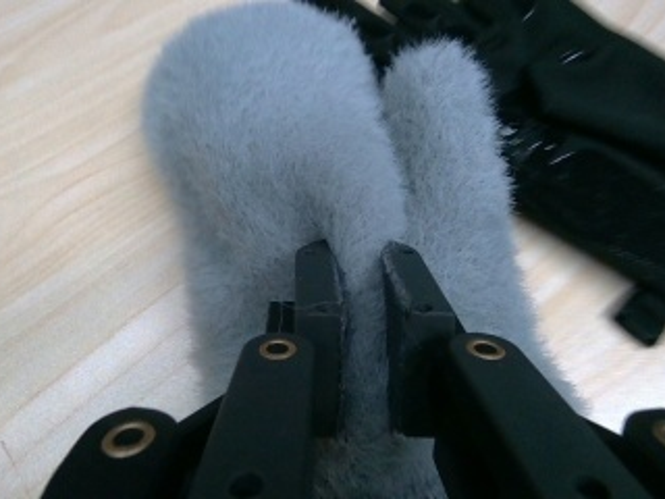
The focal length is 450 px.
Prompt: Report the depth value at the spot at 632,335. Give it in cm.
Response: 14.0 centimeters

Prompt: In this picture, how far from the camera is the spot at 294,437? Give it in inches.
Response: 2.1 inches

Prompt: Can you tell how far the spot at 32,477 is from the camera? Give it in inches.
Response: 4.5 inches

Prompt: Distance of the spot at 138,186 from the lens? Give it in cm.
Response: 15.3 centimeters

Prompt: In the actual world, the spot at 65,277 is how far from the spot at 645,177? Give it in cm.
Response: 18.3 centimeters

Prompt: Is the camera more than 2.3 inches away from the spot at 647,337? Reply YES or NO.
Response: YES

